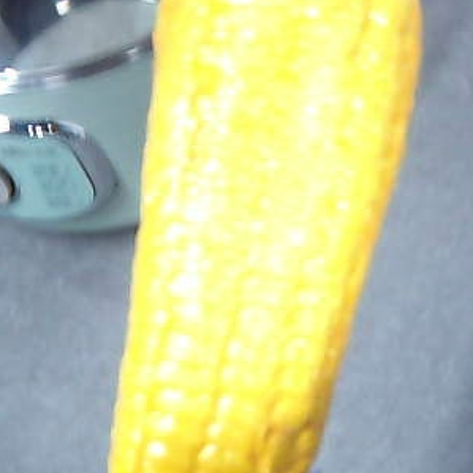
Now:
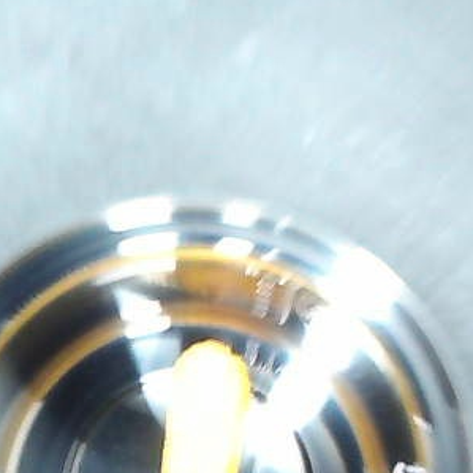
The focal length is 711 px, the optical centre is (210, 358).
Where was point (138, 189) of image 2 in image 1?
out of view
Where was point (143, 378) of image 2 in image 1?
out of view
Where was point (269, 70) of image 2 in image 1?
out of view
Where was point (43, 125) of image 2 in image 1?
out of view
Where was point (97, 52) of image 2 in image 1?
out of view
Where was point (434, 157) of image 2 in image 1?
out of view
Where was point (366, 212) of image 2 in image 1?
out of view
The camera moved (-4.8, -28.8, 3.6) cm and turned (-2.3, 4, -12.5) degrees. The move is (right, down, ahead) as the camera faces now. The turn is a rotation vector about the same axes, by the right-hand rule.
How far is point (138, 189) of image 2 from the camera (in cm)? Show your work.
Match in image 1: out of view, so can't triangulate
Depth ≈ 46.8 cm
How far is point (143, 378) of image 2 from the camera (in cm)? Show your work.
Match in image 1: out of view, so can't triangulate
Depth ≈ 37.1 cm
